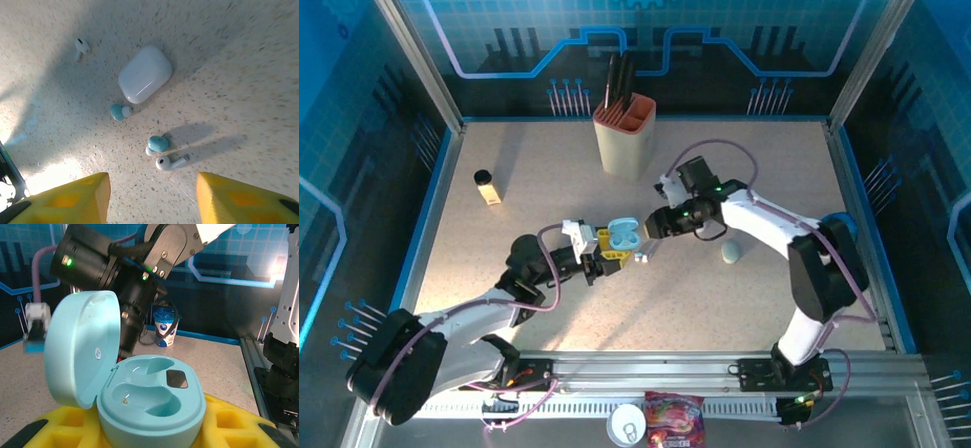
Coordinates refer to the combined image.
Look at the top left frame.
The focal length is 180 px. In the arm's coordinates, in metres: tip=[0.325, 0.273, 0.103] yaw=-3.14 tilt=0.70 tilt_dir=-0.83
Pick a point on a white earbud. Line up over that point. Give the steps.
White earbud: pixel (168, 162)
Going straight down, the gripper lands at: (200, 152)
Offset right in the picture: about -0.029 m
Offset up in the picture: about -0.010 m
Picture right, in the arm's axes = (cos(yaw), sin(yaw)) = (cos(-3.14), sin(-3.14)) = (-1.000, -0.002)
Picture up, in the arm's axes = (-sin(yaw), cos(yaw)) = (0.002, -1.000)
Move = offset right * picture right + offset up * picture up = -0.029 * (-1.000, -0.002) + (-0.010) * (0.002, -1.000) = (0.029, 0.010) m
Goal = tip + move = (0.325, 0.273) + (0.029, 0.010) = (0.354, 0.283) m
Length of the move = sqrt(0.029^2 + 0.010^2) = 0.031 m
Already lined up (within 0.02 m)? 0.031 >= 0.02, so no
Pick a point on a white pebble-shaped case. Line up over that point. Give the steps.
White pebble-shaped case: pixel (145, 74)
Going straight down, the gripper lands at: (200, 152)
Offset right in the picture: about -0.048 m
Offset up in the picture: about 0.077 m
Picture right, in the arm's axes = (cos(yaw), sin(yaw)) = (cos(-3.14), sin(-3.14)) = (-1.000, -0.002)
Picture up, in the arm's axes = (-sin(yaw), cos(yaw)) = (0.002, -1.000)
Move = offset right * picture right + offset up * picture up = -0.048 * (-1.000, -0.002) + 0.077 * (0.002, -1.000) = (0.048, -0.077) m
Goal = tip + move = (0.325, 0.273) + (0.048, -0.077) = (0.373, 0.196) m
Length of the move = sqrt(0.048^2 + (-0.077)^2) = 0.091 m
Already lined up (within 0.02 m)? 0.091 >= 0.02, so no
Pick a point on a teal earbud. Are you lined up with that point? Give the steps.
Teal earbud: pixel (158, 143)
Going straight down, the gripper lands at: (200, 152)
Offset right in the picture: about -0.039 m
Offset up in the picture: about 0.008 m
Picture right, in the arm's axes = (cos(yaw), sin(yaw)) = (cos(-3.14), sin(-3.14)) = (-1.000, -0.002)
Picture up, in the arm's axes = (-sin(yaw), cos(yaw)) = (0.002, -1.000)
Move = offset right * picture right + offset up * picture up = -0.039 * (-1.000, -0.002) + 0.008 * (0.002, -1.000) = (0.039, -0.008) m
Goal = tip + move = (0.325, 0.273) + (0.039, -0.008) = (0.364, 0.265) m
Length of the move = sqrt(0.039^2 + (-0.008)^2) = 0.040 m
Lined up (within 0.02 m)? 0.040 >= 0.02, so no
